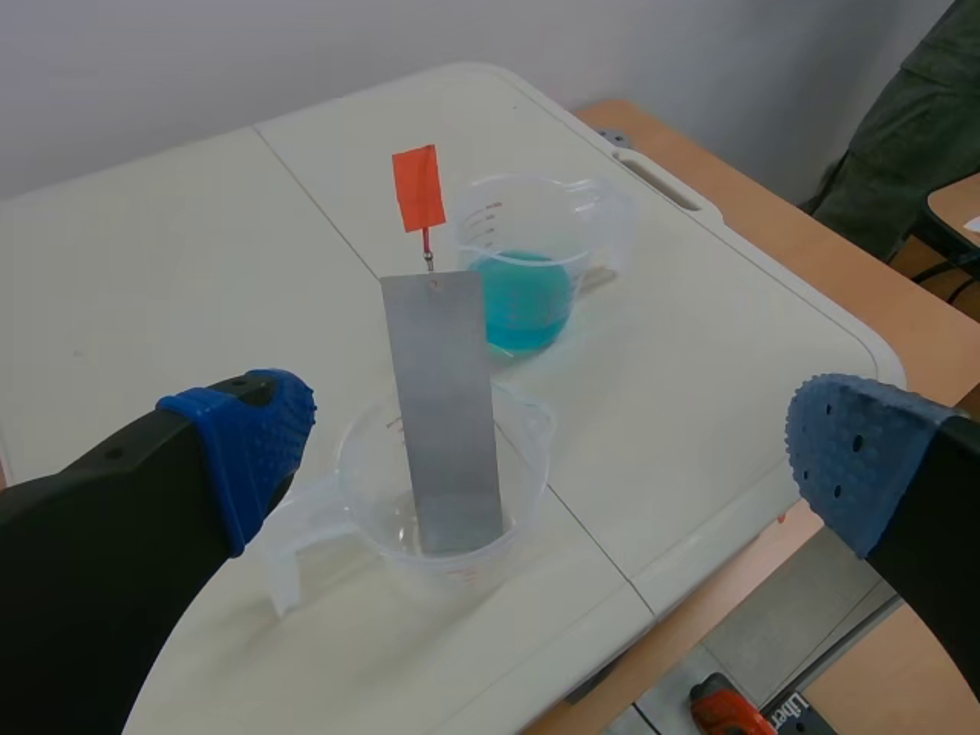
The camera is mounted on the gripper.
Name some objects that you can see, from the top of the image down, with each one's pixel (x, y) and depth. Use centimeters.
1. clear plastic measuring cup: [533, 242]; 43.5 cm
2. gray metal plate: [435, 320]; 23.7 cm

